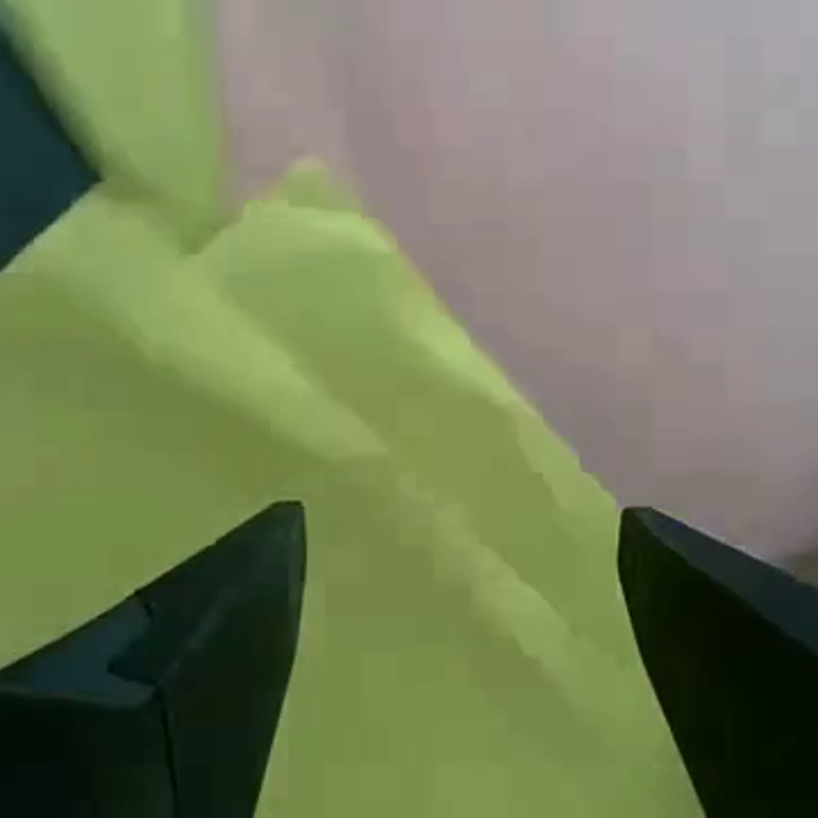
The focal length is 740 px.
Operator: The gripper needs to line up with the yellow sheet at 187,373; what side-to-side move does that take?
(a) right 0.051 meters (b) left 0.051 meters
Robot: (b) left 0.051 meters
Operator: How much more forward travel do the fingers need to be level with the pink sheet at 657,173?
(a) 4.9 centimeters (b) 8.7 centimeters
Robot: (b) 8.7 centimeters
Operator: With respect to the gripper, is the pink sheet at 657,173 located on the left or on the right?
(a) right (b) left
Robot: (a) right
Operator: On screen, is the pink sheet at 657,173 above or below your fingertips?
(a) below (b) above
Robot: (b) above
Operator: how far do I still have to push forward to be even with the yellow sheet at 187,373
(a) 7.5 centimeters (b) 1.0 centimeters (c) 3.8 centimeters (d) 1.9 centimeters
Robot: (c) 3.8 centimeters
